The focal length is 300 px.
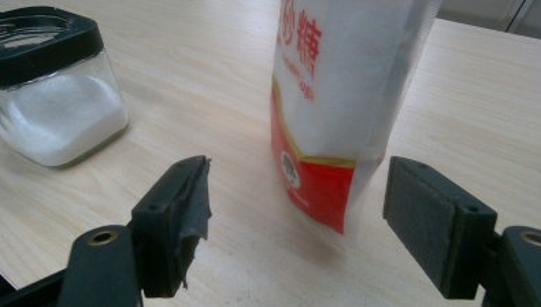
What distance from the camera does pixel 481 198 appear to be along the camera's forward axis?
0.676 feet

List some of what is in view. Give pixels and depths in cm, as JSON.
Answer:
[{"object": "pouch", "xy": [343, 93], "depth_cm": 11.3}, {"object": "jar", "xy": [47, 93], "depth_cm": 17.6}]

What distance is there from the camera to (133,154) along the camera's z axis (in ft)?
0.755

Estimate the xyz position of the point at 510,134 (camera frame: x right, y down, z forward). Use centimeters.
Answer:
(20.6, -1.6, 25.5)

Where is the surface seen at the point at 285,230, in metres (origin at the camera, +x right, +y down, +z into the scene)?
(0.009, 0.048, 0.185)

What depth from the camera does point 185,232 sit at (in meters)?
0.076

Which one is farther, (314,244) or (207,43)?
(207,43)

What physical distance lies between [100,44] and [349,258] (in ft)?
0.678

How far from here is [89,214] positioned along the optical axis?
0.624 ft

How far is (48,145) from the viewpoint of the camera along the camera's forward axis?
19.6cm

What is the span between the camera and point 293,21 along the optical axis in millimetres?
132

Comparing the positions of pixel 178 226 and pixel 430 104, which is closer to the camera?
pixel 178 226

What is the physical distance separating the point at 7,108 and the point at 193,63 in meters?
0.192

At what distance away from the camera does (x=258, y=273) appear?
0.542ft

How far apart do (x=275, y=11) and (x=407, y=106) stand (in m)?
0.275

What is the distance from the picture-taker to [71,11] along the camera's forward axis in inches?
17.60

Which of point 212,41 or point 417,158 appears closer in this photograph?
point 417,158

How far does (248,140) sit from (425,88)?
0.645ft
